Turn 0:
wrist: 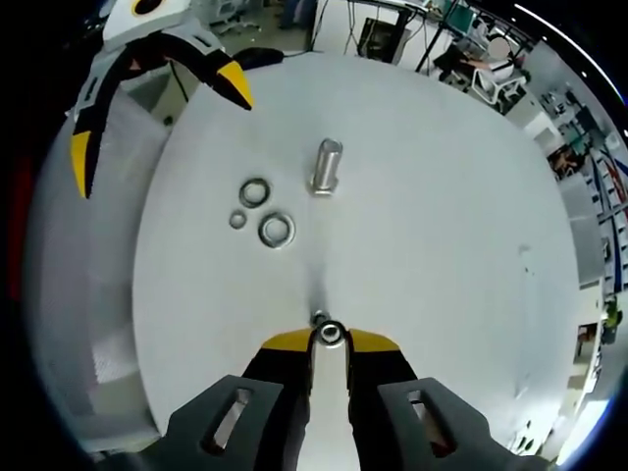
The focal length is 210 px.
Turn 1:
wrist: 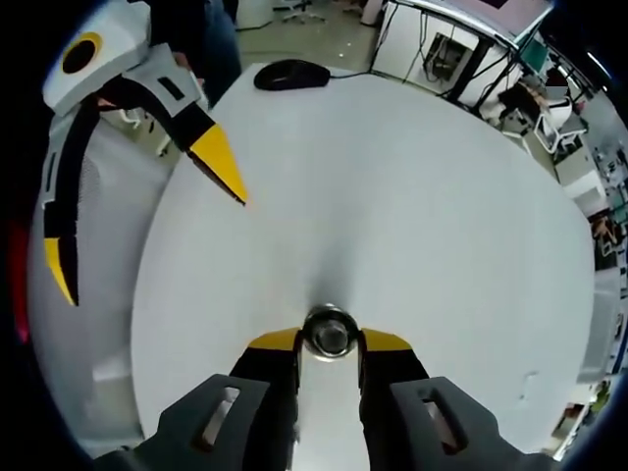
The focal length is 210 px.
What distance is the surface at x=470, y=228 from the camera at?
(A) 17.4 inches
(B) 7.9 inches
B
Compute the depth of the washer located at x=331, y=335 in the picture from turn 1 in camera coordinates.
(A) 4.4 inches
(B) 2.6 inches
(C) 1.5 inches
A
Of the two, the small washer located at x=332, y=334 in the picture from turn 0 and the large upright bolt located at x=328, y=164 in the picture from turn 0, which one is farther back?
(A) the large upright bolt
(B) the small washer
A
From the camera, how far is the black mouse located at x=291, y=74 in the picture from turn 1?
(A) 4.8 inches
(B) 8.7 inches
B
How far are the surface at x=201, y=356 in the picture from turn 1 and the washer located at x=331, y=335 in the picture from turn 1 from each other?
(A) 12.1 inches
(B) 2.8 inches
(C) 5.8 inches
C
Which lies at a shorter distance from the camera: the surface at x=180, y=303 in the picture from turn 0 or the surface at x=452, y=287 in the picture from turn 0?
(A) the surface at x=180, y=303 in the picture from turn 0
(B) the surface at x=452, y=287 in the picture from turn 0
A
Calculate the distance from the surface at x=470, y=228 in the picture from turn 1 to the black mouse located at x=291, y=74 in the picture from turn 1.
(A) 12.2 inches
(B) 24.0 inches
A
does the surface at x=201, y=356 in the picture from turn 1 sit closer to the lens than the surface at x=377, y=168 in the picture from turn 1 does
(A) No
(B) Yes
B
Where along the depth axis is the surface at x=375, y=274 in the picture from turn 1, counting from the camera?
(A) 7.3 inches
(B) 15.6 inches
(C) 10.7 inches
A
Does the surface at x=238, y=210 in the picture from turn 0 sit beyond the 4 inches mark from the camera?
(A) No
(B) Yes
B
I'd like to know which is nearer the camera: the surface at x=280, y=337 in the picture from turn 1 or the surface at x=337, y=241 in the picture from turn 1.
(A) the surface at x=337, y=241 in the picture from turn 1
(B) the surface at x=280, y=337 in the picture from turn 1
B
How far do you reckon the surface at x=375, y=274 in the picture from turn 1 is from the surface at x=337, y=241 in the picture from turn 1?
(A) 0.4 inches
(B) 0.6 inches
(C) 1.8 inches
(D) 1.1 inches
C
